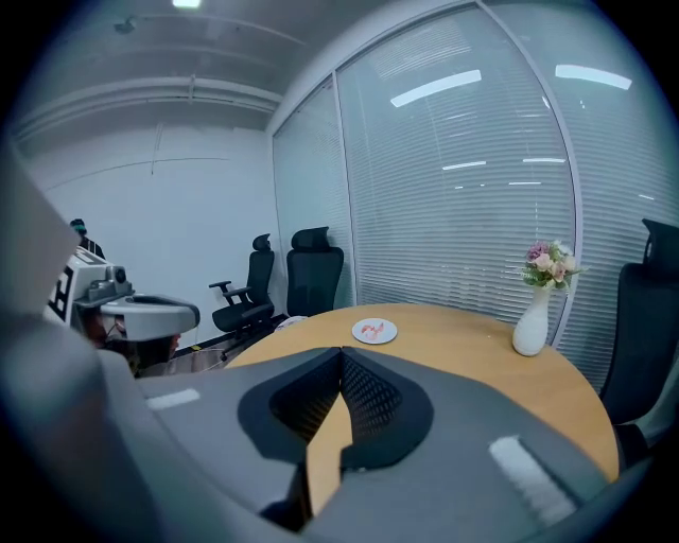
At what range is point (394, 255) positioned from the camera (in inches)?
32.40

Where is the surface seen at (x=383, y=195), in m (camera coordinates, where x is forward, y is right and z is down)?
(0.787, 0.225, -0.385)

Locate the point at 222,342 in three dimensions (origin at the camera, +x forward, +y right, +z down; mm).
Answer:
(1543, -1402, 870)

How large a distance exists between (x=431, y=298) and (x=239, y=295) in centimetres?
134.1

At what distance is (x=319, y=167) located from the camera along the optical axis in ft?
3.487

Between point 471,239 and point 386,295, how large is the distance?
0.529 meters

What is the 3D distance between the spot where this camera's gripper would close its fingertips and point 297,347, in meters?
0.441

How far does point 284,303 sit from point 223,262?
864mm

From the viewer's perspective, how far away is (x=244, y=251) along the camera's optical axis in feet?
5.412

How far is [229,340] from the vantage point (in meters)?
1.586

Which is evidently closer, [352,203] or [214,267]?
[352,203]

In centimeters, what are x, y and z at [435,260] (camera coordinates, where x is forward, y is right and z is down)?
(66.8, 43.1, -3.8)

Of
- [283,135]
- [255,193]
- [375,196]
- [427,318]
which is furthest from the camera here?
[255,193]

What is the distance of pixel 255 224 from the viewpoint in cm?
167.9

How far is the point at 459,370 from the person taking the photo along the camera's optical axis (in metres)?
0.303

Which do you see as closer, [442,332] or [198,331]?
[442,332]

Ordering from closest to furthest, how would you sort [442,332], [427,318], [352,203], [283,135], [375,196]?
[442,332]
[427,318]
[375,196]
[352,203]
[283,135]

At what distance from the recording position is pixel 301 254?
1179 mm

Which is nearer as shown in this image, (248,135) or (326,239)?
(326,239)

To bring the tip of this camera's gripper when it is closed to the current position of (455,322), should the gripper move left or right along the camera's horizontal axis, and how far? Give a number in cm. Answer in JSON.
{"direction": "right", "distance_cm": 43.5}

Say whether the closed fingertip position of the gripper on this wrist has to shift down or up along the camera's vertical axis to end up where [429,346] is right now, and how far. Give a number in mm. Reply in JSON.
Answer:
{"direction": "down", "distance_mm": 179}

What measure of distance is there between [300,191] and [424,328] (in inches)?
52.62

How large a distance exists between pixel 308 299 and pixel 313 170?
98.3 centimetres

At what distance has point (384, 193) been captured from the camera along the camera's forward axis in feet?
2.558

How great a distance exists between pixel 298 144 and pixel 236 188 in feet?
2.937

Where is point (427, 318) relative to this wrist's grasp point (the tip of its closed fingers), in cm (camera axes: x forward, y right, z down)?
(46.1, 34.4, 14.3)

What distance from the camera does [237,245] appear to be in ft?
5.240
